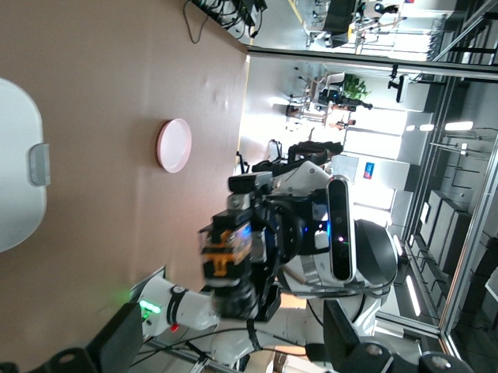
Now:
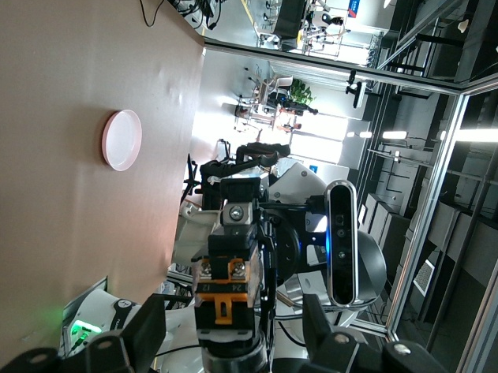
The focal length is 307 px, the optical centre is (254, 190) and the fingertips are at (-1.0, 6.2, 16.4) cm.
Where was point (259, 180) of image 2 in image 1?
[254, 177]
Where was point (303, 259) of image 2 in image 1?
[309, 240]
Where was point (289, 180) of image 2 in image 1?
[300, 176]
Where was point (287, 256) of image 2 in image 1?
[291, 239]
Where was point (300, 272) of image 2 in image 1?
[306, 254]
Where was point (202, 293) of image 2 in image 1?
[206, 254]
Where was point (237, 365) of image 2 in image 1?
[231, 304]
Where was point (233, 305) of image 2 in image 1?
[227, 262]
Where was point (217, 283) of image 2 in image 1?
[215, 247]
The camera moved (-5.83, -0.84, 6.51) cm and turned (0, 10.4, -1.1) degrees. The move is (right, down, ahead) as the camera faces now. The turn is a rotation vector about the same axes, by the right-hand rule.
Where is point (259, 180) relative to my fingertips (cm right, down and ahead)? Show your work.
Match in image 1: (254, 177)
Lens distortion: small
Without the rotation = (254, 177) rotated by (0, -10.4, 1.1) degrees = (198, 176)
Disparity in x = 198 - 259 = -61 px
Pixels from centre = 198 - 254 = -56 px
Depth = (focal length · move right - pixels from centre · move ahead) / disparity = (307 · (-5.83) - (-56) · 6.51) / (-61) = (-1789.81 - (-364.56)) / (-61) = -1425.25 / (-61) = 23.4 cm
Right of the camera = (x - centre x) · depth / focal length = (259 - 254) · 23.4 / 307 = 0.4 cm
Down from the camera = (y - centre y) · depth / focal length = (180 - 190) · 23.4 / 307 = -0.8 cm
From the fingertips = (right, down, depth) - fingertips = (0.4, -0.8, 23.4) - (-1.0, 6.2, 16.4) = (1.4, -7.0, 7.0) cm
Would closing now pinch that exact spot? no
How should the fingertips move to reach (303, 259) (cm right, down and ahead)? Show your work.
Match in image 1: (309, 240)
Lens distortion: small
Without the rotation = (309, 240) rotated by (0, -10.4, 1.1) degrees = (252, 240)
Disparity in x = 252 - 303 = -51 px
Pixels from centre = 252 - 254 = -2 px
Depth = (focal length · move right - pixels from centre · move ahead) / disparity = (307 · (-5.83) - (-2) · 6.51) / (-51) = (-1789.81 - (-13.02)) / (-51) = -1776.79 / (-51) = 34.8 cm
Right of the camera = (x - centre x) · depth / focal length = (303 - 254) · 34.8 / 307 = 5.6 cm
Down from the camera = (y - centre y) · depth / focal length = (259 - 190) · 34.8 / 307 = 7.8 cm
From the fingertips = (right, down, depth) - fingertips = (5.6, 7.8, 34.8) - (-1.0, 6.2, 16.4) = (6.6, 1.6, 18.4) cm
Would closing now pinch that exact spot? no
